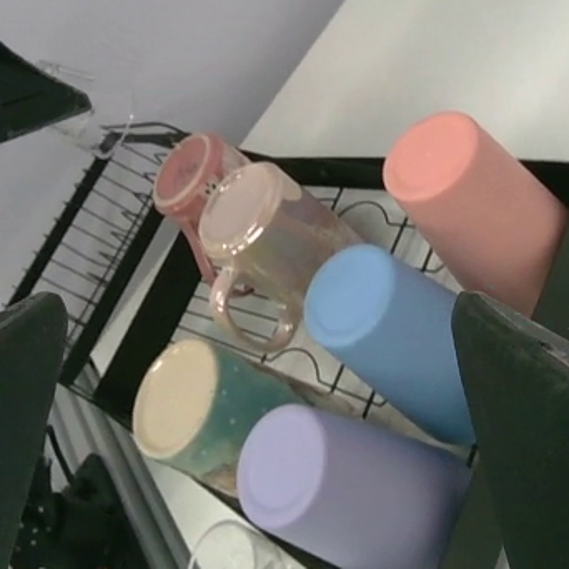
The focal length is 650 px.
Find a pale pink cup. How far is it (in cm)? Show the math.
Pixel: (479, 208)
Edge pixels: (400, 138), (546, 277)
Apparent span = √((546 - 400)² + (277 - 138)²) = 202 px
True span ≈ 11.9 cm
Distance = focal length × true span / apparent span = 650 × 11.9 / 202 = 38.3 cm
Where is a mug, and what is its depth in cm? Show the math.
Pixel: (268, 233)
Edge pixels: (216, 318), (305, 189)
Apparent span = √((305 - 216)² + (318 - 189)²) = 157 px
True span ≈ 11.6 cm
Distance = focal length × true span / apparent span = 650 × 11.6 / 157 = 48.0 cm
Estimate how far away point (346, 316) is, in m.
0.339
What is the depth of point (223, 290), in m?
0.480
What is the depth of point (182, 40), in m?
0.814
